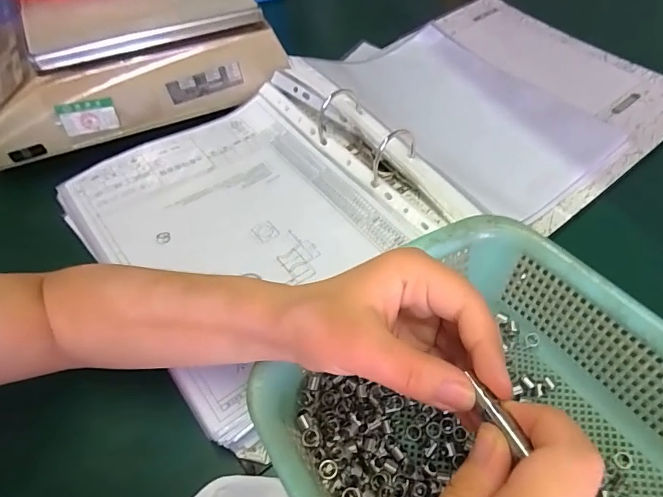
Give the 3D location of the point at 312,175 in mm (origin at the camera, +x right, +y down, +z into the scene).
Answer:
(-16, -67, 447)

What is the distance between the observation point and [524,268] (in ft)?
1.016

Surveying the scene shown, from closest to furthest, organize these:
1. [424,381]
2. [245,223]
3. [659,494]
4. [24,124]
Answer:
1. [424,381]
2. [659,494]
3. [245,223]
4. [24,124]

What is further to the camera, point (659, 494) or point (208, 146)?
point (208, 146)

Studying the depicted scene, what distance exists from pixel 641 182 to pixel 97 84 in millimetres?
537

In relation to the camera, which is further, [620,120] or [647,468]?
[620,120]

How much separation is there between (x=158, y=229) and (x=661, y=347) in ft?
1.271

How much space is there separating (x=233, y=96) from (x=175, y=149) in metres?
0.090

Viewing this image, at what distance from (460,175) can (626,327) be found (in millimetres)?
214

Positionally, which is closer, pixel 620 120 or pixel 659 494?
pixel 659 494

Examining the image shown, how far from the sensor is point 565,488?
130mm

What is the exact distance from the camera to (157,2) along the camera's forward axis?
0.481 metres

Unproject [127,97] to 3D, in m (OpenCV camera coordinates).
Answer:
(-0.189, -0.140, 0.470)

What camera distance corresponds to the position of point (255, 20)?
18.83 inches

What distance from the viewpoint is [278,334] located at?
0.222m

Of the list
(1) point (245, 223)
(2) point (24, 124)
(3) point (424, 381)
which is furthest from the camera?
(2) point (24, 124)

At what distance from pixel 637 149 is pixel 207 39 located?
449mm

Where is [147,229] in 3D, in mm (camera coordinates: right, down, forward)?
(-154, -13, 411)

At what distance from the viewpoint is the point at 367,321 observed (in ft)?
0.640

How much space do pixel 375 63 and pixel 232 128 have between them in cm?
20.9

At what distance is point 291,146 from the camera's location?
47.5cm

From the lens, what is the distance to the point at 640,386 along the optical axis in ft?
0.860

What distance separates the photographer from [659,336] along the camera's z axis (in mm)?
243
